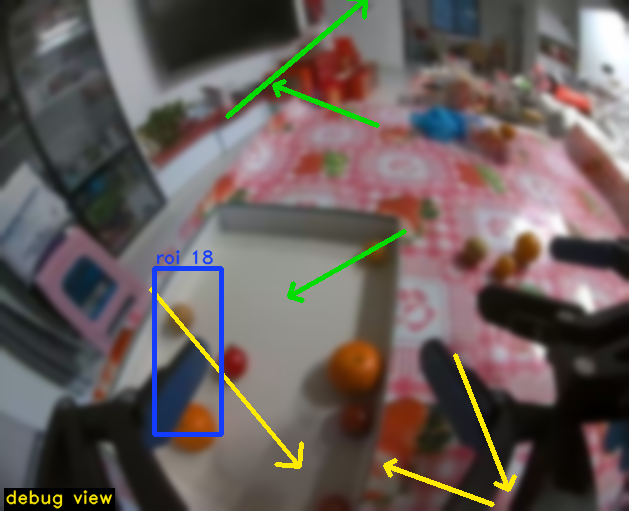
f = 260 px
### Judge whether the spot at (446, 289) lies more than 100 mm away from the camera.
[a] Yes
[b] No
[a]

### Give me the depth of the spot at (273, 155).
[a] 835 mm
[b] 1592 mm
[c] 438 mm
[c]

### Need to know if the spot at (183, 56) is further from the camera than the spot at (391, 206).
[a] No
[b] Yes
[b]

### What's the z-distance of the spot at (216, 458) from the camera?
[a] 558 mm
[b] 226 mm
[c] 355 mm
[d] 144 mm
[d]

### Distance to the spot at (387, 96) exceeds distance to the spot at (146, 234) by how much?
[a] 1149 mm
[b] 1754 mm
[a]

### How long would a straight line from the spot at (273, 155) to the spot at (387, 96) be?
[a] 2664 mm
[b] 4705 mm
[a]

